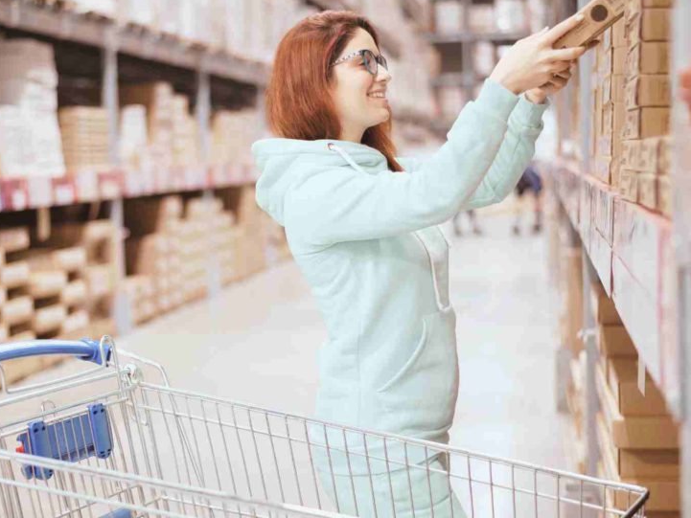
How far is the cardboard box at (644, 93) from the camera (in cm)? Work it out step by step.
Edges: (624, 90), (670, 90)
Physical size ≈ 5.8 cm
Size in the image = 670 - 624 = 46 px
Focal length ≈ 990 px
Depth = focal length · physical size / size in the image = 990 · 5.8 / 46 = 124.8 cm
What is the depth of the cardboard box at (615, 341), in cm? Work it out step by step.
Edges: (599, 348), (635, 348)
Physical size ≈ 7.9 cm
Size in the image = 635 - 599 = 36 px
Depth = focal length · physical size / size in the image = 990 · 7.9 / 36 = 217.2 cm
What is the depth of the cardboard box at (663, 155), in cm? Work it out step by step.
Edges: (664, 136), (663, 174)
Physical size ≈ 3.8 cm
Size in the image = √((664 - 663)² + (174 - 136)²) = 38 px
Depth = focal length · physical size / size in the image = 990 · 3.8 / 38 = 99.0 cm
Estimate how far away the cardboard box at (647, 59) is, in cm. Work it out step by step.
Edges: (625, 57), (670, 57)
Physical size ≈ 5.5 cm
Size in the image = 670 - 625 = 45 px
Depth = focal length · physical size / size in the image = 990 · 5.5 / 45 = 121.0 cm
